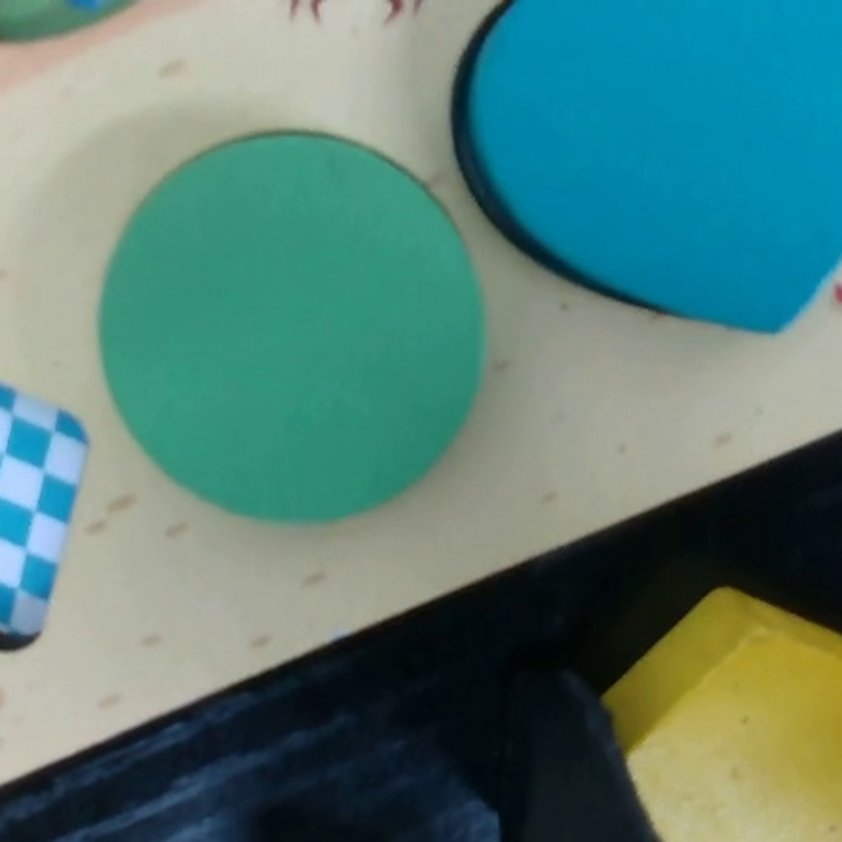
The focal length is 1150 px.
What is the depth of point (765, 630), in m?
0.106
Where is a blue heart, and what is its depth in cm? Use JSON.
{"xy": [696, 133], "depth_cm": 9.5}
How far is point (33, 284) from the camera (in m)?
0.104
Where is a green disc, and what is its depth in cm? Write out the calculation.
Location: (291, 324)
Edge pixels: (291, 133), (291, 519)
Size in the image = 519 − 133 = 386 px
Actual size ≈ 3.3 cm
Distance from the camera = focal length × actual size ÷ size in the image = 1150 × 3.3 ÷ 386 = 9.8 cm
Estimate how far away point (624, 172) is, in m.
0.096
